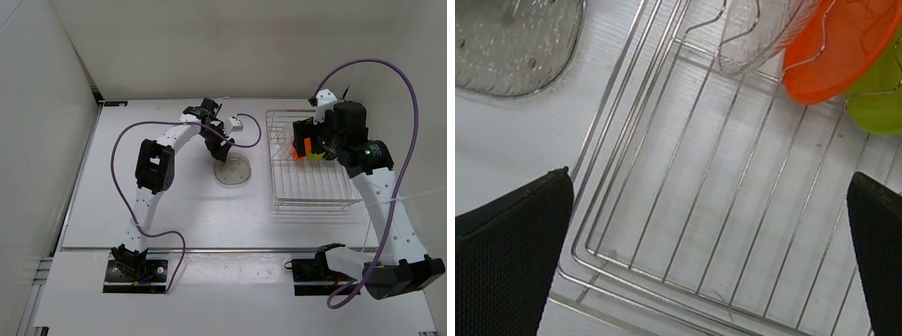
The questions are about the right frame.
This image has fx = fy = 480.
[request] Identify the one closer to the camera: the dish rack at (694, 313) or the orange plate at (863, 0).
[reply] The orange plate.
[request] depth of point (590, 177)
[reply] 43.8 cm.
[request] Please report the distance between the lens and point (771, 318).
[reply] 42.9 cm.
[request] Not the pixel distance, the real one: how far is the dish rack at (694, 313) from the orange plate at (863, 0)?
[reply] 29.5 cm.
[request] Report the point-to-point distance between point (509, 241) and point (641, 238).
[reply] 32.3 cm.
